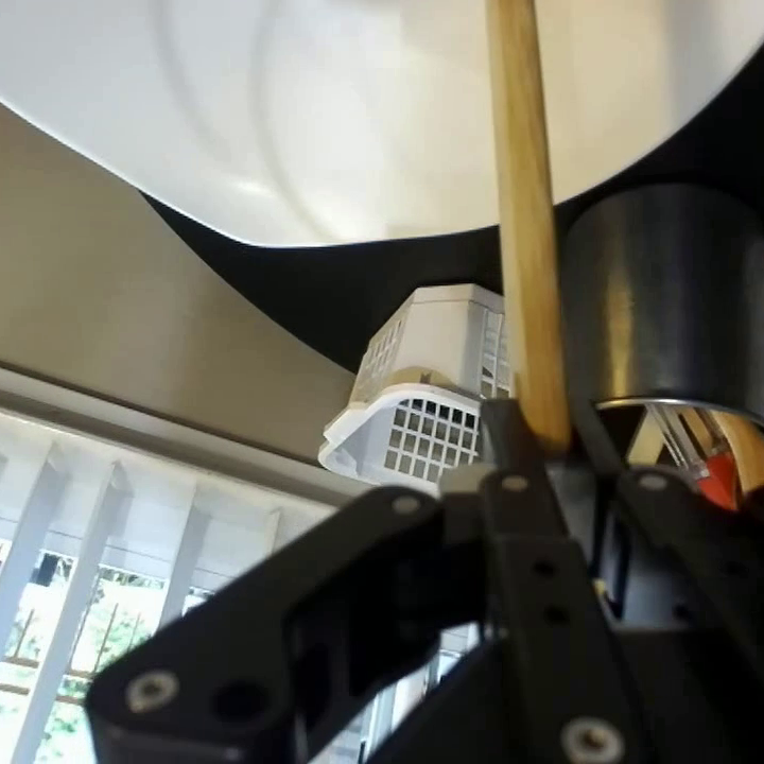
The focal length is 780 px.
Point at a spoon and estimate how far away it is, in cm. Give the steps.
Position in the image: (525, 192)
Endpoints: (500, 228), (554, 224)
Size in the image = sqrt((554 - 500)^2 + (228 - 224)^2) = 54 px
Actual size: about 1.1 cm
Depth = focal length * actual size / size in the image = 780 * 1.1 / 54 = 15.9 cm
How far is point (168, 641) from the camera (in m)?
0.092
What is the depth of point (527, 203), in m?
0.165
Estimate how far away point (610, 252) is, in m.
0.458
